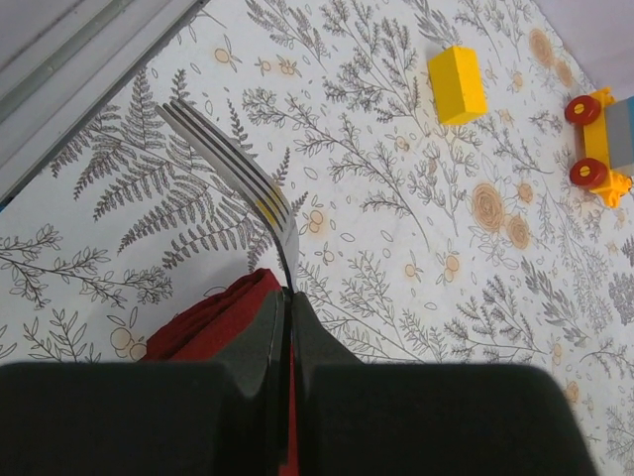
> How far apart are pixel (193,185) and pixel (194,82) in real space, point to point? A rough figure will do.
about 6 cm
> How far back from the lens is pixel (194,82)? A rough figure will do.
about 23 cm
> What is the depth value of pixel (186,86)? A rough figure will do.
about 22 cm
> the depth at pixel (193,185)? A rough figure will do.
about 22 cm
